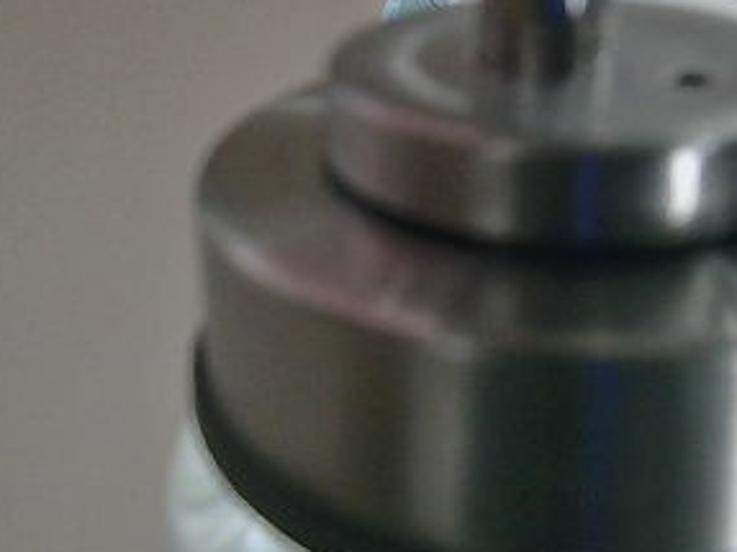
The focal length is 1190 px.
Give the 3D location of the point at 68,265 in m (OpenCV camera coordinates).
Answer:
(-0.097, -0.004, 0.391)

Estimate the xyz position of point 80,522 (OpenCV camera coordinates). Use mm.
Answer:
(-106, 90, 456)

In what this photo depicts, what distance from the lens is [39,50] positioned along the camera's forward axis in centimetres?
33.6

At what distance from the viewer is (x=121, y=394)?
460 millimetres

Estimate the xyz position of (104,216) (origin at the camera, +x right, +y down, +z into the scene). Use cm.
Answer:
(-8.9, -2.0, 40.5)

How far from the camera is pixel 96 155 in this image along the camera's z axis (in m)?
0.39

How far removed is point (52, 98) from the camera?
35.0cm

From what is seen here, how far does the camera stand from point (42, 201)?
36.2 centimetres

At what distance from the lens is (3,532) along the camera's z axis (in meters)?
0.40

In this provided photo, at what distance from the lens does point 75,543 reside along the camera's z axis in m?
0.46

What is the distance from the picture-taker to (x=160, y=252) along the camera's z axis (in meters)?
0.46

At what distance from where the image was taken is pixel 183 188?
0.46 m
